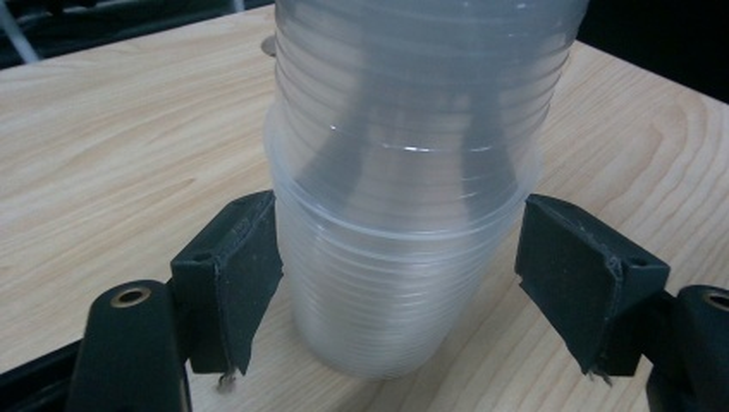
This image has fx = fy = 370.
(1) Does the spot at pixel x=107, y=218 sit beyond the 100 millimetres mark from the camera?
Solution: yes
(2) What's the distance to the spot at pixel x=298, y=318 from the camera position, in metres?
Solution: 0.151 metres or so.
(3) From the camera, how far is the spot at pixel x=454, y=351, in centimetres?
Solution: Estimated at 16.1 centimetres.
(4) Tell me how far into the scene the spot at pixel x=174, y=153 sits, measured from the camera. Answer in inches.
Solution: Its depth is about 9.1 inches.
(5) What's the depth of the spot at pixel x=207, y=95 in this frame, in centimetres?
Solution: About 27.4 centimetres.
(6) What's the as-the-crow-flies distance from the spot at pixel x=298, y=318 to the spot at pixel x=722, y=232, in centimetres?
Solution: Looks like 24.9 centimetres.
